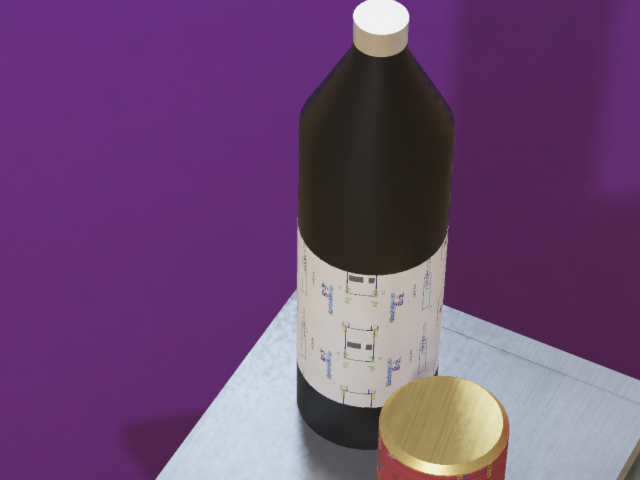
Give me the depth of the bottle at (370,229). Measure in meters. Use a full sentence. The bottle at (370,229) appears at a camera distance of 1.39 m.
What is the Euclidean distance between the bottle at (370,229) and the spot at pixel (163,281) (meters)? Use a full sentence. The estimated distance from the spot at pixel (163,281) to the bottle at (370,229) is 0.75 m.
Which one is closer to the lens, the spot at pixel (172,210) or the spot at pixel (360,81), in this image? Use a full sentence. When the spot at pixel (172,210) and the spot at pixel (360,81) are compared by distance to the camera, the closer is the spot at pixel (360,81).
does the spot at pixel (24,6) sit further than 4 m away from the lens No
camera to the spot at pixel (242,340) distance pls
Measure in meters. Use a full sentence. The estimated depth of the spot at pixel (242,340) from the camera is 2.20 m.
I need the actual distance from the spot at pixel (164,461) to the spot at pixel (99,169), not the on-screen one. Measure in meters. Use a full sentence. The 3D distance between the spot at pixel (164,461) and the spot at pixel (99,169) comes to 0.38 m.
The spot at pixel (99,169) is how far from the camera (meters)? Use a full sentence. In camera coordinates, the spot at pixel (99,169) has a depth of 2.01 m.
Depth to the spot at pixel (164,461), please. Measure in meters. Use a full sentence. Seen from the camera, the spot at pixel (164,461) lies at a depth of 2.29 m.
